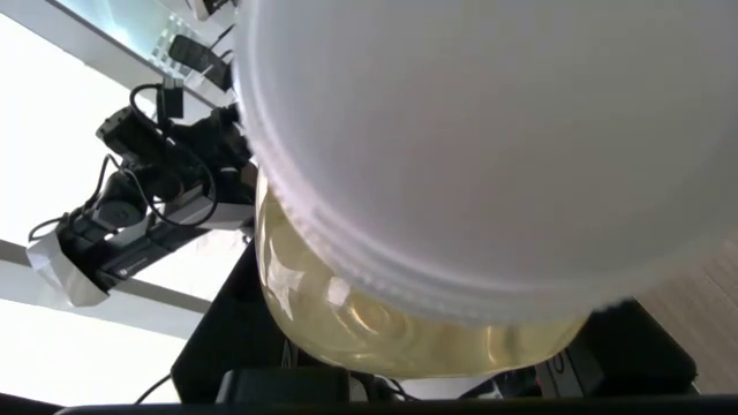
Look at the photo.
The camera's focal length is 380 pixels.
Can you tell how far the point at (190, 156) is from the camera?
Approx. 0.483 meters
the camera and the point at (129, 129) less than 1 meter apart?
Yes
